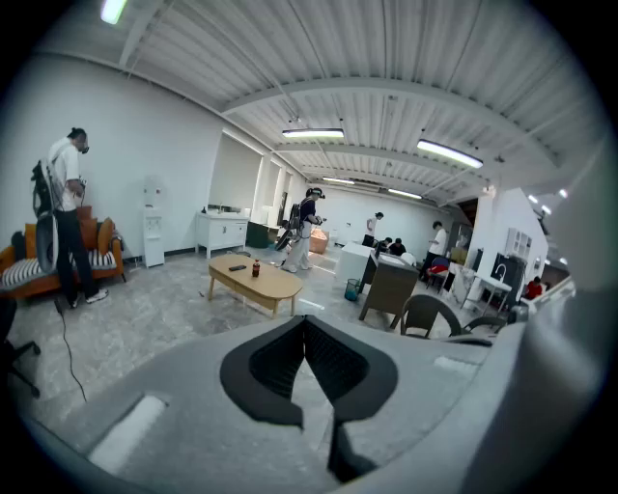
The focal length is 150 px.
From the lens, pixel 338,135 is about 2.13 m away.
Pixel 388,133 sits 2.10 m from the camera.
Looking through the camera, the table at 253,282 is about 1.17 m away.
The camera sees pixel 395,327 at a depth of 1.47 m.
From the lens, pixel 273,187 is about 4.67 m away.
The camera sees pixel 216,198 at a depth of 2.86 m.
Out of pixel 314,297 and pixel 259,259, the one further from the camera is pixel 259,259.
